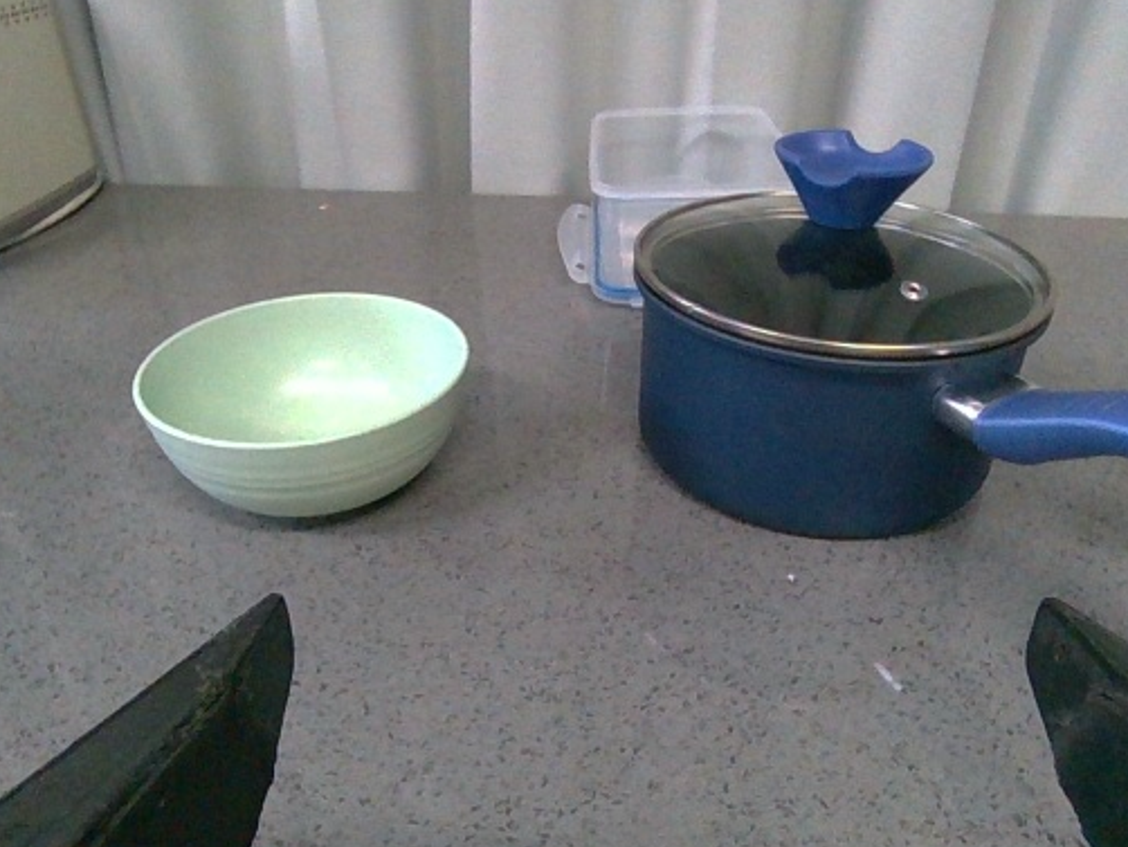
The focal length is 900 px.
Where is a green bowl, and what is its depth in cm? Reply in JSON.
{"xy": [302, 407], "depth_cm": 42.4}
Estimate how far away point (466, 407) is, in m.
0.44
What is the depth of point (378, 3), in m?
0.67
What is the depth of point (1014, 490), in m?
0.39
